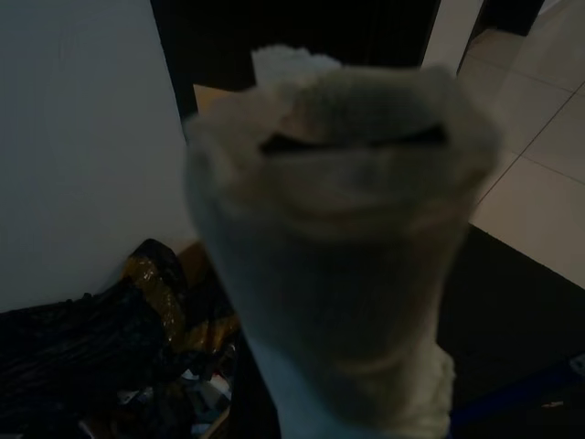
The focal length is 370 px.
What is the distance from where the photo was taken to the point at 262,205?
0.067 m

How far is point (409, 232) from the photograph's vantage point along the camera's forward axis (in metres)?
0.069

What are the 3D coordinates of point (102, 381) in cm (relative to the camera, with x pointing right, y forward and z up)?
(-20.4, 39.9, -17.4)

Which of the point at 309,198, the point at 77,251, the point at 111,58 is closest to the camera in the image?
the point at 309,198

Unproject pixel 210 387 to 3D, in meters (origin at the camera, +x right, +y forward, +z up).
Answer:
(-0.102, 0.466, -0.210)

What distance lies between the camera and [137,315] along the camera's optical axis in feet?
1.428

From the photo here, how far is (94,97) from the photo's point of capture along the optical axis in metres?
0.336

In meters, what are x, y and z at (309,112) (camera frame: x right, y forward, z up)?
(0.003, 0.073, 0.021)

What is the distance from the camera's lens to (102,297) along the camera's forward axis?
42.6 centimetres

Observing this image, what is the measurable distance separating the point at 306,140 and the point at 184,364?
0.418 metres

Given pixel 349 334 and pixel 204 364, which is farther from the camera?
pixel 204 364

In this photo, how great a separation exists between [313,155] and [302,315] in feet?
0.104

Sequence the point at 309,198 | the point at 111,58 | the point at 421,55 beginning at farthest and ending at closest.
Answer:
the point at 421,55
the point at 111,58
the point at 309,198

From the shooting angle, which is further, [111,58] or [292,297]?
[111,58]

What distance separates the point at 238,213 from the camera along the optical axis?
0.068 meters

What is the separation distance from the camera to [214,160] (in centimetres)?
7.2

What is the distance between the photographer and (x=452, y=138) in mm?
72

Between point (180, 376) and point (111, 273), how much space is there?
0.153m

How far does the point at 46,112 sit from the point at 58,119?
0.011 meters

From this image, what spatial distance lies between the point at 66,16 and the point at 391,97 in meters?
0.319

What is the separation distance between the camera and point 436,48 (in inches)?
33.81

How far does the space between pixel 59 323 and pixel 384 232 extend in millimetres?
449

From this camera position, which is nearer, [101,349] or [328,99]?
[328,99]
